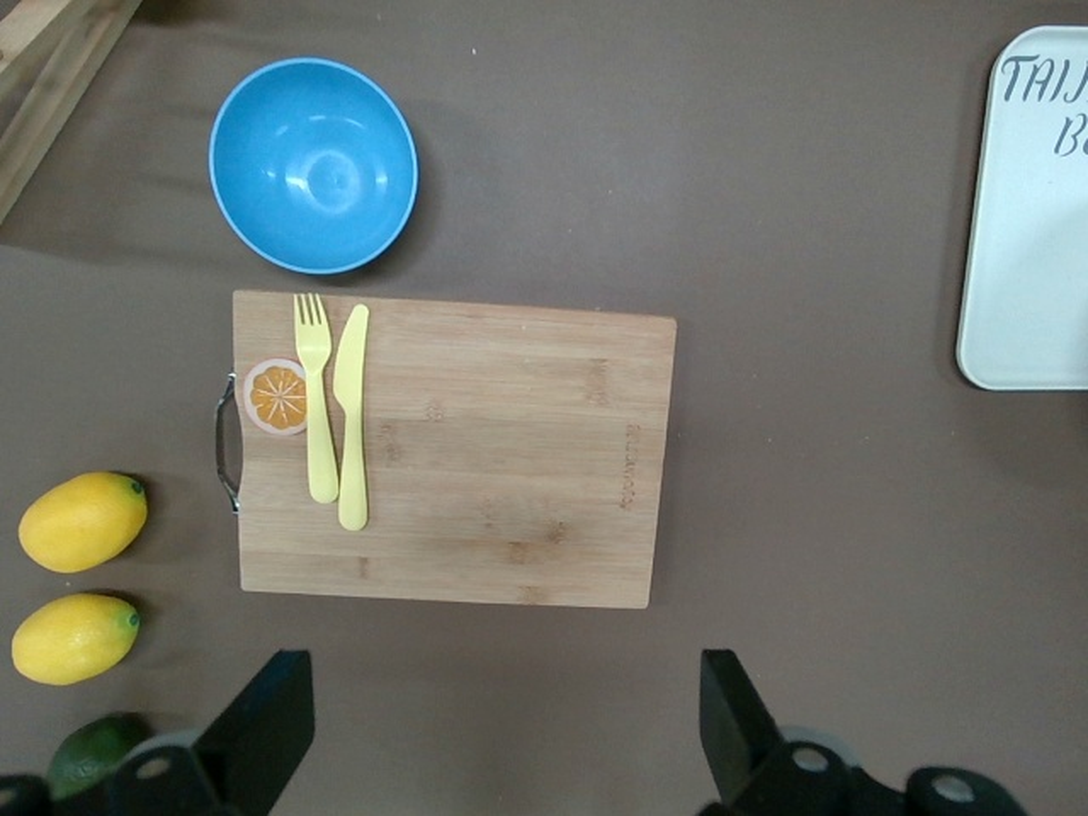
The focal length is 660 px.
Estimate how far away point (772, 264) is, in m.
0.51
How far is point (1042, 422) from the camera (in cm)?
54.0
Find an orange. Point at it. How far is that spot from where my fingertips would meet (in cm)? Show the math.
Where the fingertips would meet: pixel (507, 664), depth: about 16.4 cm
Orange: pixel (274, 390), depth: about 48.8 cm
Forward = object depth - fingertip depth = 48.8 - 16.4 = 32.4 cm
Right of the fingertips: about -19.4 cm
Down from the fingertips: about -8.1 cm
Distance = sqrt(forward^2 + right^2 + down^2) = sqrt(32.4^2 + (-19.4)^2 + (-8.1)^2) = 38.6 cm
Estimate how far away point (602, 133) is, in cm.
48.2
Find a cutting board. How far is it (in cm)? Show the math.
Position in the image: (515, 420)
Edges: (242, 440), (661, 464)
Apparent size = sqrt((661 - 242)^2 + (464 - 440)^2) = 420 px
Physical size: about 32.2 cm
Depth = focal length * physical size / apparent size = 660 * 32.2 / 420 = 50.6 cm
